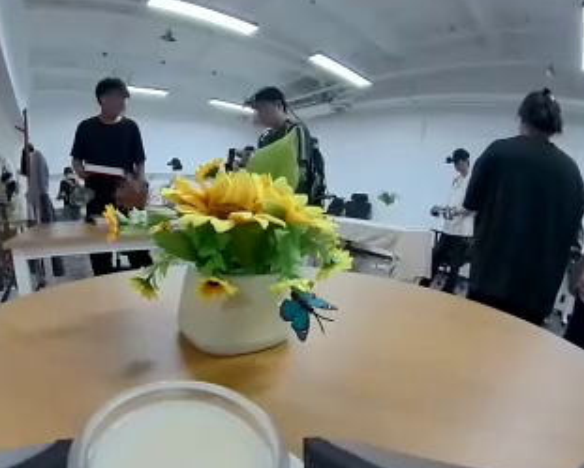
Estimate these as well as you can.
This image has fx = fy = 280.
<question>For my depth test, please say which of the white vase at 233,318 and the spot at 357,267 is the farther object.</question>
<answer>The spot at 357,267</answer>
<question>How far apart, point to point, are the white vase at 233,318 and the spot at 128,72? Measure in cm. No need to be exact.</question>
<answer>616 cm</answer>
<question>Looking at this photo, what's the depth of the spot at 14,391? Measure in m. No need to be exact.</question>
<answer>0.12 m</answer>
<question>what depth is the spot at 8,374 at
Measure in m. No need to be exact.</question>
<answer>0.13 m</answer>
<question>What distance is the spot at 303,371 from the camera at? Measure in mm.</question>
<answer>239 mm</answer>
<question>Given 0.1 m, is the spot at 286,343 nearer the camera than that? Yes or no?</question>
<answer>No</answer>
